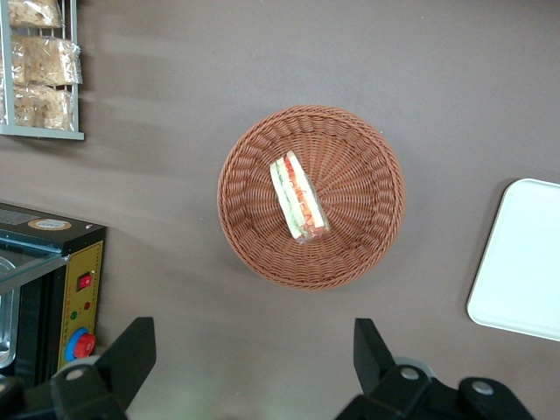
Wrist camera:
**In this picture, how far from the camera is the spot at column 159, row 285? Measure in centimeters.**
64.1 centimetres

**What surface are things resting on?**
They are on a plain, smooth grey surface.

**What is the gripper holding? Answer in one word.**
Nothing

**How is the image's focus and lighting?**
Fairly sharp, with soft, even lighting

**If you measured straight from the spot at pixel column 236, row 227 to the spot at column 489, row 145 with a ruler, what would you get? Measure in centimeters.**
43.8 centimetres

**Along the viewing direction, how far away is the spot at pixel column 236, row 227? Measure in centimeters.**
56.5 centimetres

